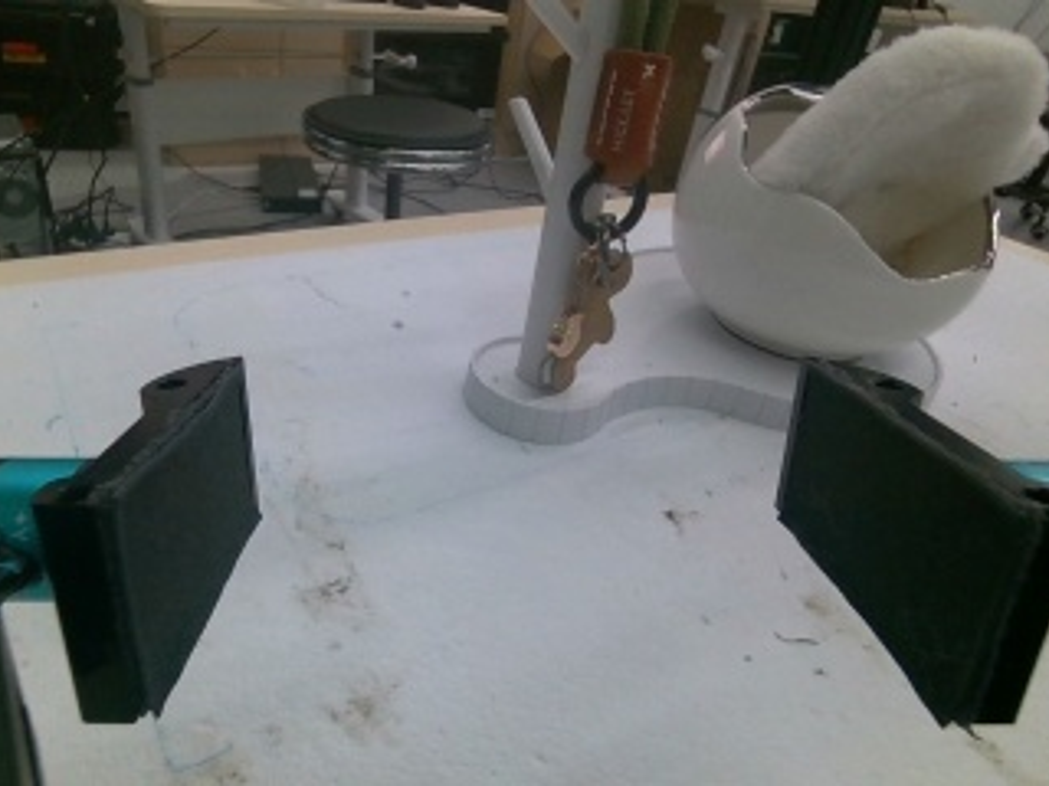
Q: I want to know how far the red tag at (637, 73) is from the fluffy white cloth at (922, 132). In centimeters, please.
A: 12.6 centimeters or so.
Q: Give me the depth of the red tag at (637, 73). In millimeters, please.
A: I'd estimate 213 millimeters.
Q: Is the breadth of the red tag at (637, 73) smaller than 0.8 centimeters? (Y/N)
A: N
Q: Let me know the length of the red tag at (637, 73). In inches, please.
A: I'd guess 1.6 inches.
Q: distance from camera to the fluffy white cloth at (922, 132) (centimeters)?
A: Maybe 25.9 centimeters.
